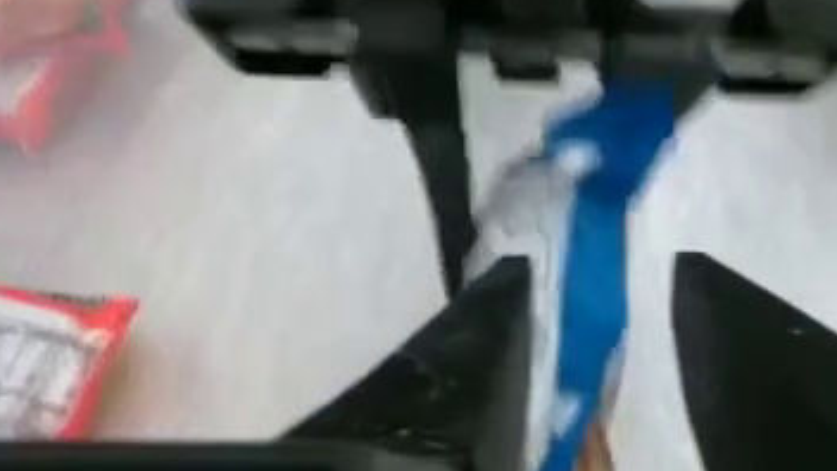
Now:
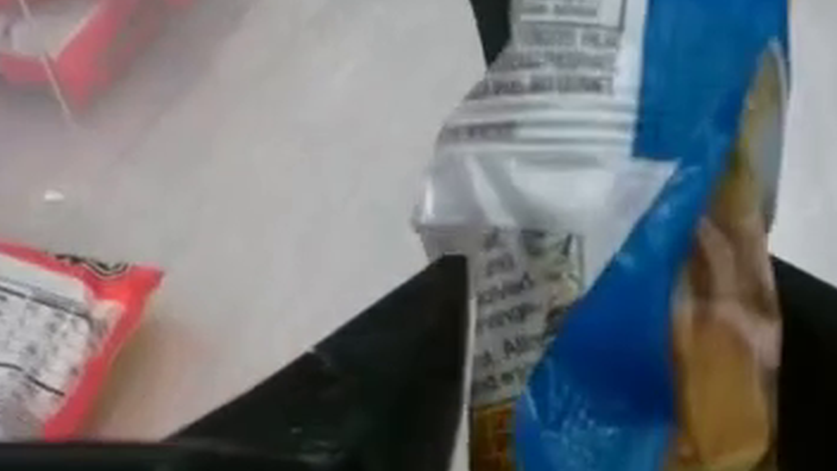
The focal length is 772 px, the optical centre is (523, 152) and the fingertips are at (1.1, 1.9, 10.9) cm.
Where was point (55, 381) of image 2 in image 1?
[56, 403]
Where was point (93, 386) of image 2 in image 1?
[90, 404]
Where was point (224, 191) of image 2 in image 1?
[180, 226]
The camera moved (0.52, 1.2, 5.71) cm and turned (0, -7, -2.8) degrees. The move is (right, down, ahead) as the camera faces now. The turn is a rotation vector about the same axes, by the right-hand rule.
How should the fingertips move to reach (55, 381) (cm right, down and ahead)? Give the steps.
In image 1: (56, 403)
Lens distortion: small
Without the rotation = (56, 403) rotated by (0, 7, 2.8) degrees = (166, 368)
Parallax in x = 166 − 55 = 111 px
Pixels from centre = 166 − 523 = -357 px
Depth = (focal length × move right − pixels from centre × move ahead) ÷ parallax = (772 × 0.52 − (-357) × 5.71) ÷ 111 = (401.44 − (-2038.47)) ÷ 111 = 2439.91 ÷ 111 = 22.0 cm
Right of the camera ≈ -13.5 cm
Down from the camera ≈ 6.6 cm
Offset = (right, down, depth) − fingertips = (-13.5, 6.6, 22.0) − (1.1, 1.9, 10.9) = (-14.6, 4.7, 11.1) cm
Is that point where the fingertips would close? no
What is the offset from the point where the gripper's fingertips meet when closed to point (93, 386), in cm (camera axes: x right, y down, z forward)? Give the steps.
In image 1: (90, 404)
Lens distortion: small
Without the rotation = (90, 404) rotated by (0, 7, 2.8) degrees = (196, 371)
Parallax in x = 196 − 93 = 103 px
Pixels from centre = 196 − 523 = -327 px
Depth = (focal length × move right − pixels from centre × move ahead) ÷ parallax = (772 × 0.52 − (-327) × 5.71) ÷ 103 = (401.44 − (-1867.17)) ÷ 103 = 2268.61 ÷ 103 = 22.0 cm
Right of the camera = (x − centre x) × depth ÷ focal length = (93 − 523) × 22.0 ÷ 772 = -12.3 cm
Down from the camera = (y − centre y) × depth ÷ focal length = (386 − 152) × 22.0 ÷ 772 = 6.7 cm
Offset = (right, down, depth) − fingertips = (-12.3, 6.7, 22.0) − (1.1, 1.9, 10.9) = (-13.4, 4.8, 11.1) cm
Is that point where the fingertips would close? no
